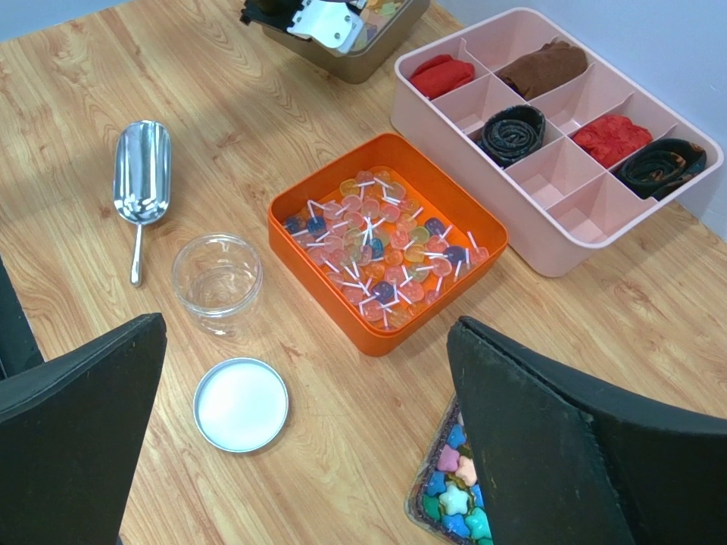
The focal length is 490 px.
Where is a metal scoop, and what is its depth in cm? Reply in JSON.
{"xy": [141, 176], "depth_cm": 50.6}
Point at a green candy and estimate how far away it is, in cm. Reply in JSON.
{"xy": [431, 504], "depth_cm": 40.1}
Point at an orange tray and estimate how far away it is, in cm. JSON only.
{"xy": [388, 154], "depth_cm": 56.7}
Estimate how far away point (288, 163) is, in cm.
59.1
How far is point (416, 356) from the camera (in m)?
0.481
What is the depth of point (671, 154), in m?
0.540
